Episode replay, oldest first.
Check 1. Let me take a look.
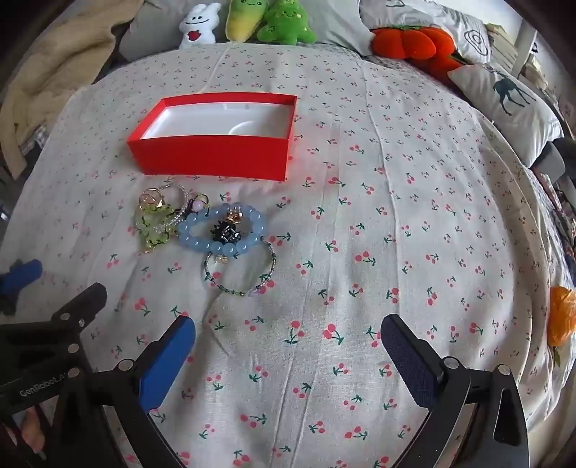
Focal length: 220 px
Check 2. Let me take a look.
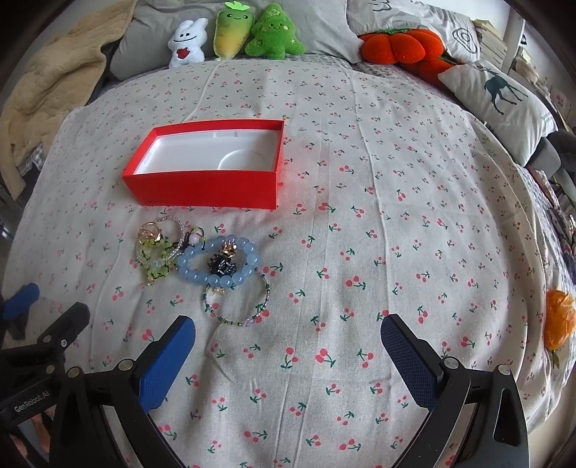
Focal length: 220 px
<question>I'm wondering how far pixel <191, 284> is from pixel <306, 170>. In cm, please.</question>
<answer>~18.8 centimetres</answer>
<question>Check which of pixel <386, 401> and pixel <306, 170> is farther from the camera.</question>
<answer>pixel <306, 170></answer>
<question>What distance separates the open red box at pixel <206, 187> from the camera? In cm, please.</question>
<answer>~20.4 centimetres</answer>
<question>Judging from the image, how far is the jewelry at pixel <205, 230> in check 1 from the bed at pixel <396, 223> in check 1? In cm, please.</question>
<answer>~18.5 centimetres</answer>
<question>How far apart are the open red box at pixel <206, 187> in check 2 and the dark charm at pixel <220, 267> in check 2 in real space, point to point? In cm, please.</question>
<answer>~8.2 centimetres</answer>
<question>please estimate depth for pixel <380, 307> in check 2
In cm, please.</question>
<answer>~18.9 centimetres</answer>
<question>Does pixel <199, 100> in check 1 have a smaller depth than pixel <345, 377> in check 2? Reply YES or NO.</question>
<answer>NO</answer>
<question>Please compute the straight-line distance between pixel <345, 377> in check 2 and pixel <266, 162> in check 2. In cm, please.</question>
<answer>~21.6 centimetres</answer>
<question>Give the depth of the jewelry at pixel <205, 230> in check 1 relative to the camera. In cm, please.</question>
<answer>~19.1 centimetres</answer>
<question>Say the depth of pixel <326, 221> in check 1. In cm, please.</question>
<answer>~20.0 centimetres</answer>
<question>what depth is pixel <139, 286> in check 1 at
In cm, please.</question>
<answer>~16.0 centimetres</answer>
